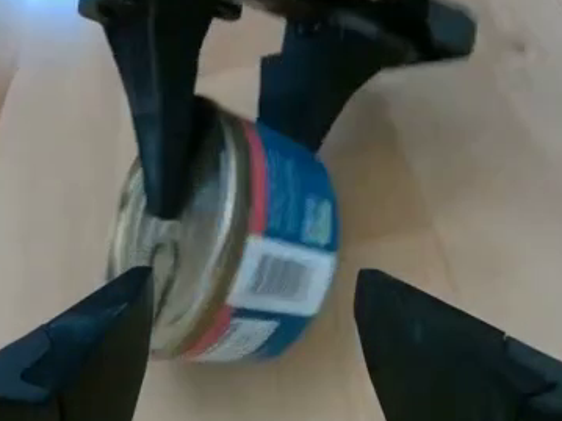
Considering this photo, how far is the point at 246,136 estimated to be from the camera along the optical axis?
147 millimetres

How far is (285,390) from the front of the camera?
0.180 meters

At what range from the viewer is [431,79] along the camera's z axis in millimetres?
249

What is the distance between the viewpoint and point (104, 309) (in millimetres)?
78

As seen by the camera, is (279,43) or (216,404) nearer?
(216,404)

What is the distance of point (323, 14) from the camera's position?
19.2 cm

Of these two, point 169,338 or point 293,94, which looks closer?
point 169,338

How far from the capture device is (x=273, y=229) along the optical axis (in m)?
0.139

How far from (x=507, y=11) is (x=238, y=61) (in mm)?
137

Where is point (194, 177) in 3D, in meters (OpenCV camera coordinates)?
(-0.026, -0.010, 0.149)

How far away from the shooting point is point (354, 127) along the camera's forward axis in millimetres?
243

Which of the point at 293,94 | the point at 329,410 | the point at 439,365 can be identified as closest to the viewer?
the point at 439,365

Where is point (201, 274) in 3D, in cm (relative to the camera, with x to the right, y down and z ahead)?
(-2.2, 1.7, 13.4)

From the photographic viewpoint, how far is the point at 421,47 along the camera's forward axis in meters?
0.200

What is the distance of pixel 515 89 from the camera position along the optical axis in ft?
0.772

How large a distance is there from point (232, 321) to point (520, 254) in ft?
0.367

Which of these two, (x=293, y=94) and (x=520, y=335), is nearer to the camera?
(x=520, y=335)

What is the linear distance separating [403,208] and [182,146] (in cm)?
10.3

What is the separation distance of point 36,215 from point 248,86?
13.3 centimetres

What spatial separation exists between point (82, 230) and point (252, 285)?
0.454ft

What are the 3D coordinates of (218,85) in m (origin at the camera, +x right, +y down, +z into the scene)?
(-0.036, -0.070, 0.280)

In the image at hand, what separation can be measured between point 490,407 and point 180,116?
0.363 feet

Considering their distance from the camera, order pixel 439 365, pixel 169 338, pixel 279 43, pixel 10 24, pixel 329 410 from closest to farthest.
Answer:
pixel 439 365 < pixel 169 338 < pixel 329 410 < pixel 279 43 < pixel 10 24
